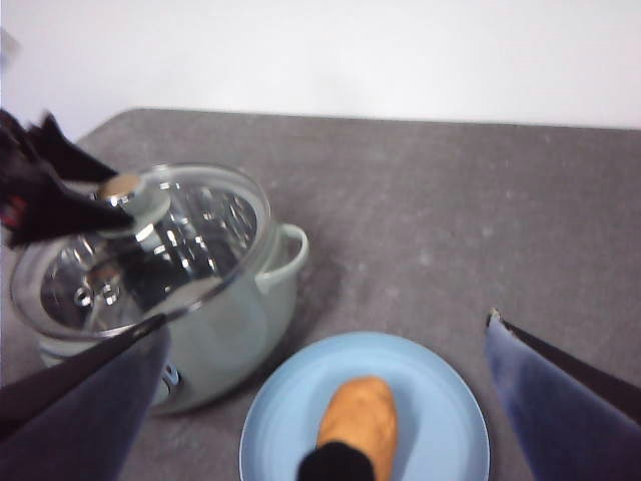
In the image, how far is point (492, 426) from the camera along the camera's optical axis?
0.383 m

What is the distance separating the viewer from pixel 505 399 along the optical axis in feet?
0.393

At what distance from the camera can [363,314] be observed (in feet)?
1.612

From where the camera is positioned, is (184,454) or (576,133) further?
(576,133)

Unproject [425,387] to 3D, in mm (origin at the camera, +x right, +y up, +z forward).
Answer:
(88, -135, 412)

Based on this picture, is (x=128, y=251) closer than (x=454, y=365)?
No

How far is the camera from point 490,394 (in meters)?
0.404

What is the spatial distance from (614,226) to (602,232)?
0.018 meters

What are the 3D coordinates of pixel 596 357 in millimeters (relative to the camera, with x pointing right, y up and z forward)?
(243, -107, 412)

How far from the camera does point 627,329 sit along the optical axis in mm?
427

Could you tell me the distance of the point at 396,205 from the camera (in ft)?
2.031

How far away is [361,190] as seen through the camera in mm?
657

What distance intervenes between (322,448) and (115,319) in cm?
29.1

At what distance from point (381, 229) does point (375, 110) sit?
1.022ft

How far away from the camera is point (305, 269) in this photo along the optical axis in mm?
557

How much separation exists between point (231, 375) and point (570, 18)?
61.2cm

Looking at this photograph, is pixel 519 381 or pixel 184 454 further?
pixel 184 454
